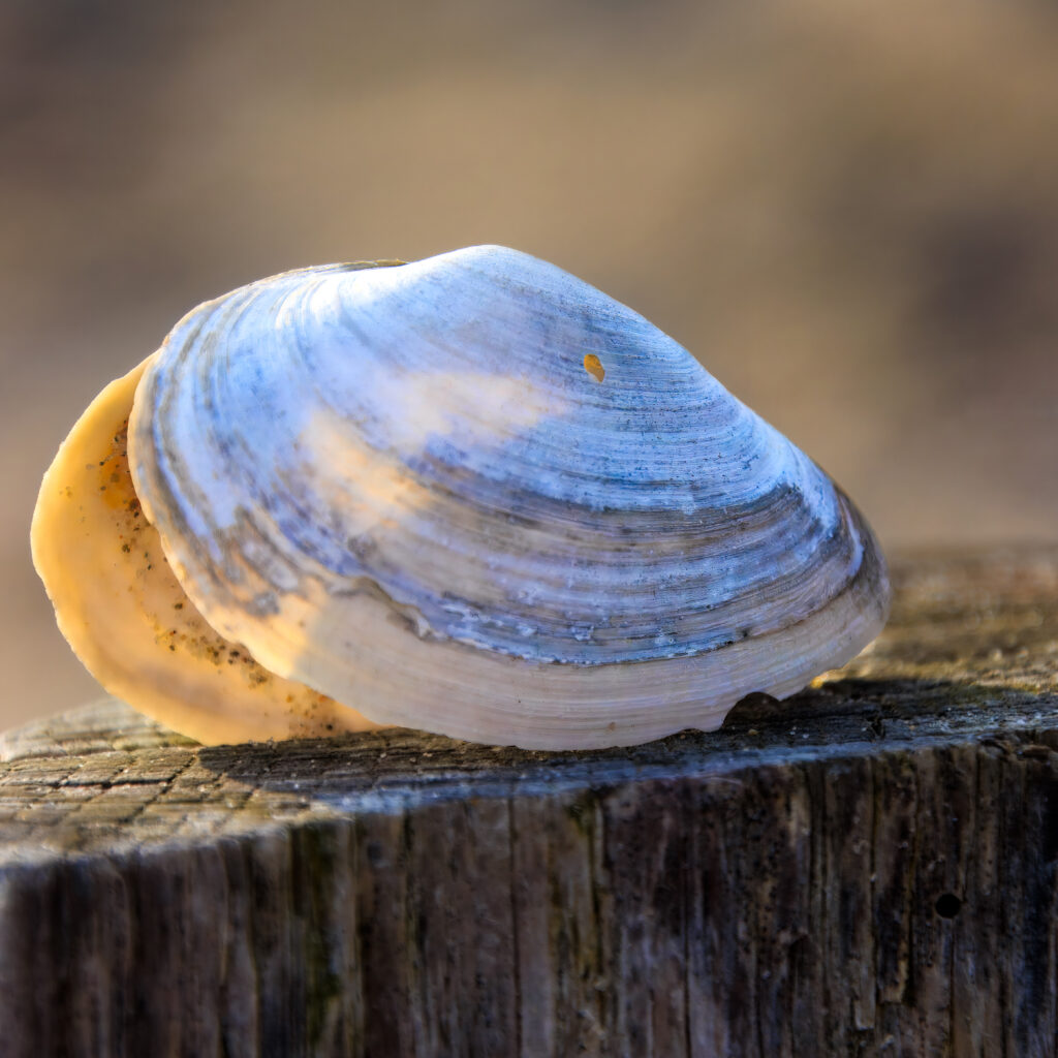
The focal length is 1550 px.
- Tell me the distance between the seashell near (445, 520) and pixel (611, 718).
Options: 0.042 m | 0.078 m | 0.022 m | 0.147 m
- 0.022 m
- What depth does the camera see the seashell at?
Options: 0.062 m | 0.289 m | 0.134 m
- 0.134 m
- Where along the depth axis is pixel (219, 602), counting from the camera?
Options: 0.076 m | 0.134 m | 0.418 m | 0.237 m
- 0.134 m
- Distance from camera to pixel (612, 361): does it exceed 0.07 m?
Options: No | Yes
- Yes
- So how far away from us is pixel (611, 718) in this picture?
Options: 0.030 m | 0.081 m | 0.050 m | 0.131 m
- 0.131 m
